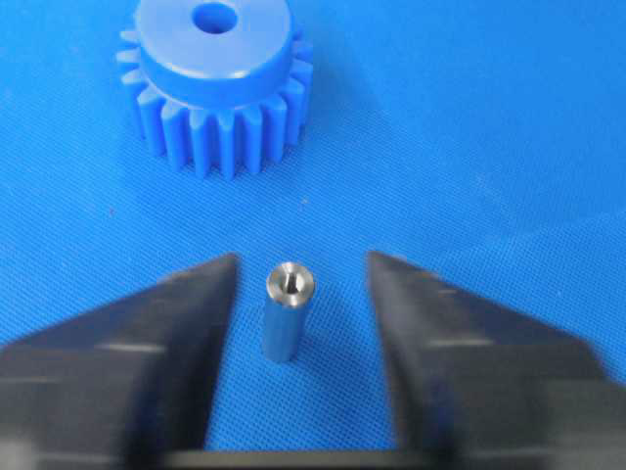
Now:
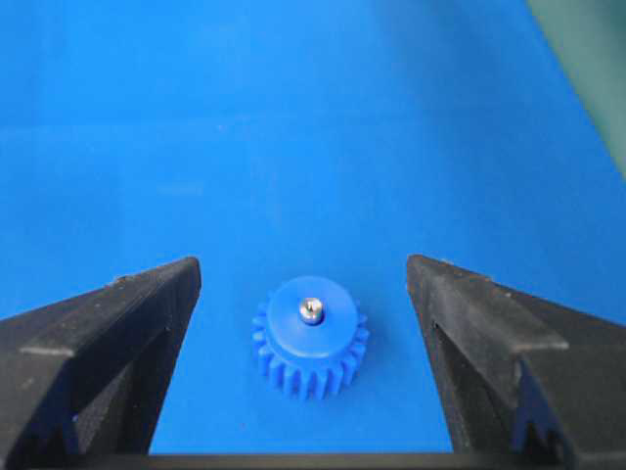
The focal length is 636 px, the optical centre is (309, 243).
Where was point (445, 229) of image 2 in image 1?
out of view
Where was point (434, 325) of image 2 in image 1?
on the gripper
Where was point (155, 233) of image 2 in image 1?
out of view
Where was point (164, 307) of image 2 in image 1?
on the gripper
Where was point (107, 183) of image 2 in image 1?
out of view
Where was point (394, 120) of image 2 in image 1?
out of view
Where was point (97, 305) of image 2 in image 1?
on the gripper
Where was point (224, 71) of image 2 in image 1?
out of view
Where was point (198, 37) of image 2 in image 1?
out of view
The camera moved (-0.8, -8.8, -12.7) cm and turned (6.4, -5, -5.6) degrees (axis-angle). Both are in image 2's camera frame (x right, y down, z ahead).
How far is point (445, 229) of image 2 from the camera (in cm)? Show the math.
Same point in image 1: out of view, so can't triangulate
Estimated depth ≈ 42.2 cm
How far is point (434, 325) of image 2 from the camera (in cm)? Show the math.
Same point in image 1: it moves with the camera, so can't triangulate
Estimated depth ≈ 13.4 cm
